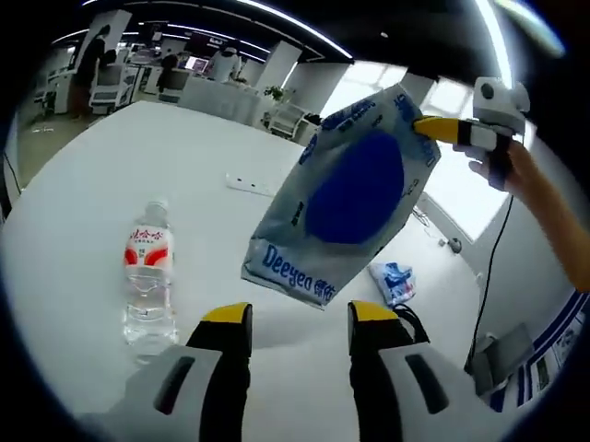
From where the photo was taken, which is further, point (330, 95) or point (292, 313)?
point (330, 95)

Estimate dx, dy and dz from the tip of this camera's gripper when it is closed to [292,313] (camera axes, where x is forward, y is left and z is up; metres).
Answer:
(0.095, 0.007, -0.066)

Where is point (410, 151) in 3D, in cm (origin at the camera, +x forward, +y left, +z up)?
(15.6, -10.6, 6.5)

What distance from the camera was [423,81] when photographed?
2.03 metres

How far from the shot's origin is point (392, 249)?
0.53m

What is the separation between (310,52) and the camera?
4.21 m

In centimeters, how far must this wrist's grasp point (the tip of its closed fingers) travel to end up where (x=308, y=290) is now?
3.4

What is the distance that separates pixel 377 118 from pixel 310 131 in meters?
3.33

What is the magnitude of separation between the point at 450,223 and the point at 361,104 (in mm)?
2385

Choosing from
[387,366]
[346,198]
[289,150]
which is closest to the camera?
[387,366]

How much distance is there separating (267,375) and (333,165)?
0.20 m

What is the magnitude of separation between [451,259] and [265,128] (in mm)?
3181

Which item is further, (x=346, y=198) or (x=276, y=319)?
(x=276, y=319)

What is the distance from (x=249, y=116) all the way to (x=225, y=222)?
0.87 meters

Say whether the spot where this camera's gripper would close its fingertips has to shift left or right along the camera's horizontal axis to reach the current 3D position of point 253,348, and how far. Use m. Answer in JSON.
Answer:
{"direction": "left", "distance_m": 0.045}

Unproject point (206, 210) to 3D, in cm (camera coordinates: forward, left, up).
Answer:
(28.2, 15.0, 1.4)

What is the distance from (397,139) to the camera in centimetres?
14.9

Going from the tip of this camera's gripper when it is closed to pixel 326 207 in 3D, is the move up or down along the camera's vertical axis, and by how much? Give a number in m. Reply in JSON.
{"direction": "up", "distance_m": 0.059}

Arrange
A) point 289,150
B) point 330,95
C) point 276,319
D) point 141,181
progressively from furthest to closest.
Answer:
point 330,95
point 289,150
point 141,181
point 276,319

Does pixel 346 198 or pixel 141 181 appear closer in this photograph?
pixel 346 198

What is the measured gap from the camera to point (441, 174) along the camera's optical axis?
6.439 feet

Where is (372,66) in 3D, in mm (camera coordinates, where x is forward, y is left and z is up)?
(2969, -1543, 3245)

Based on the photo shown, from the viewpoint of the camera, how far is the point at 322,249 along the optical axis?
0.15m

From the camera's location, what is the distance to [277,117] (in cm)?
291.7

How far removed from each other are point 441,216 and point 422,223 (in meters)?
1.08

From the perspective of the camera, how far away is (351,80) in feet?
11.34

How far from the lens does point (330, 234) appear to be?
15.1cm
